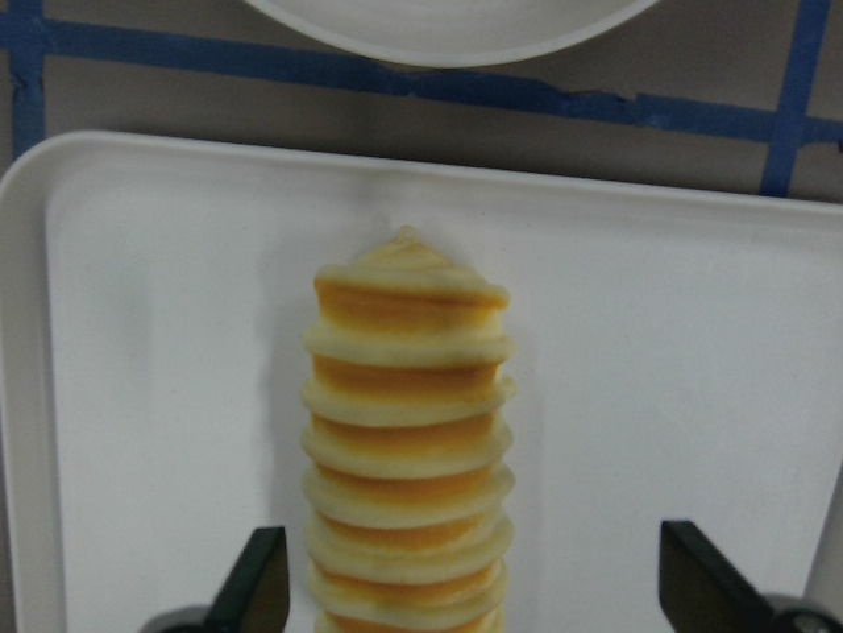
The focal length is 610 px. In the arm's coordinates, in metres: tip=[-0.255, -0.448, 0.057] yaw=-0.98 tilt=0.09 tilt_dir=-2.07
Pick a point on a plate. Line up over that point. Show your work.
Plate: pixel (675, 317)
Going straight down, the gripper lands at: (462, 502)
Gap right in the image ≈ 0.078 m
Gap up in the image ≈ 0.046 m
Image right, in the arm's axes = (cos(yaw), sin(yaw)) = (cos(-0.98), sin(-0.98)) = (0.557, -0.830)
Image up, in the arm's axes = (-sin(yaw), cos(yaw)) = (0.830, 0.557)
Move = gap right · image right + gap up · image up = 0.078 · (0.557, -0.830) + 0.046 · (0.830, 0.557) = (0.082, -0.039) m
Goal = tip + move = (-0.255, -0.448) + (0.082, -0.039) = (-0.173, -0.487) m
Length of the move = √(0.082² + (-0.039)²) = 0.091 m
Lined up to begin with (within 0.02 m)? 0.091 ≥ 0.02, so no
